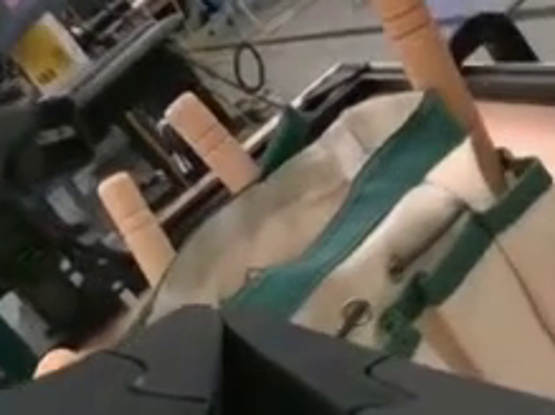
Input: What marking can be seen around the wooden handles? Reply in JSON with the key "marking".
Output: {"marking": "thin dark rings"}
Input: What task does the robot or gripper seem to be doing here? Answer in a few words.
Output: Handling tools in a canvas bag
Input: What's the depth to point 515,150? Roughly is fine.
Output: 554 millimeters.
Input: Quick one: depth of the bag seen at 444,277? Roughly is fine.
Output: 271 millimeters.
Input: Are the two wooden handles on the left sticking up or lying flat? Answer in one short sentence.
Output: They are sticking up.
